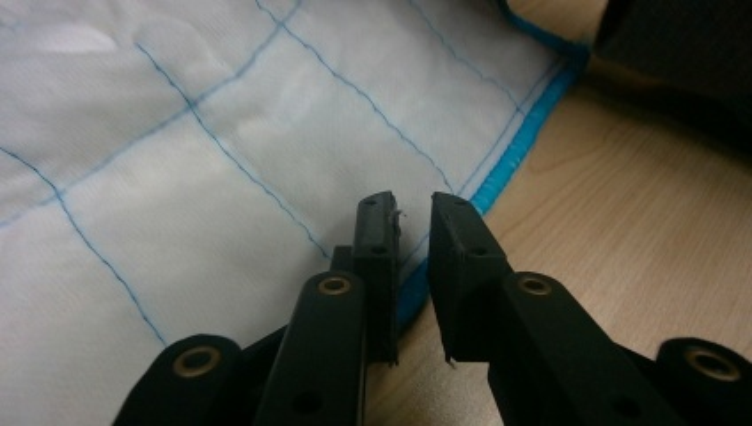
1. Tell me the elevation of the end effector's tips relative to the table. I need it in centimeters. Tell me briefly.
The drop is 3.0cm.
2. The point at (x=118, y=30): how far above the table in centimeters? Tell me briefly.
It's 1.5cm up.
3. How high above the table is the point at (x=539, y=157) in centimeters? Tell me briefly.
Its height is 0.0cm.
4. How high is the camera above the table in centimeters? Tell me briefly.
The camera is at 13.2cm.
